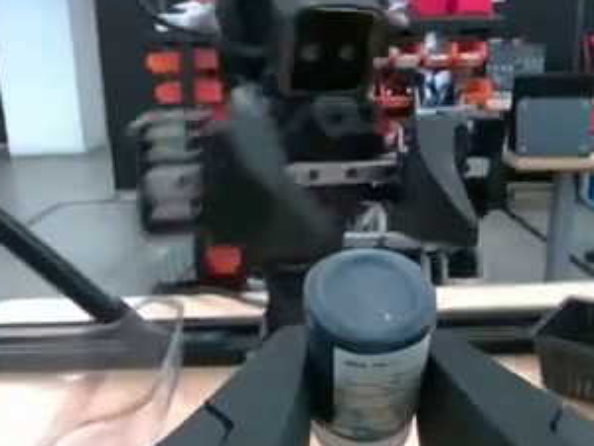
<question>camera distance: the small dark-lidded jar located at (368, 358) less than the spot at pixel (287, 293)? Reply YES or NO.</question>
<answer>YES</answer>
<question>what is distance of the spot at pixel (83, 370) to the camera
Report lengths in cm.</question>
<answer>59.1 cm</answer>
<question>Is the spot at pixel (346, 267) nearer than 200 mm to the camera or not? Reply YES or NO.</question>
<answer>YES</answer>
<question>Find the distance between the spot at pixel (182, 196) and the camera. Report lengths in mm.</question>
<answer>300 mm</answer>
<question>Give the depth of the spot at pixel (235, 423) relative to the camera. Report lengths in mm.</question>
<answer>69 mm</answer>
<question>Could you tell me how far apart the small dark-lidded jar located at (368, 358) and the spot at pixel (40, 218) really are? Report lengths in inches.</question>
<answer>172.7 in</answer>
